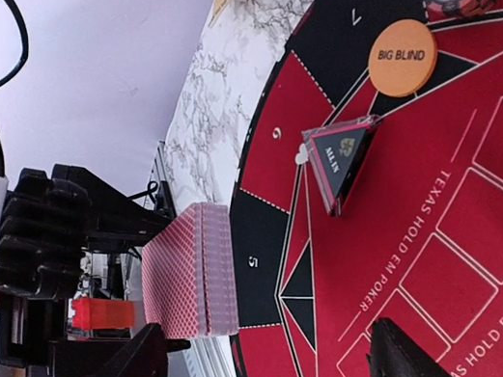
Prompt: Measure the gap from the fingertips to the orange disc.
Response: About 164 mm

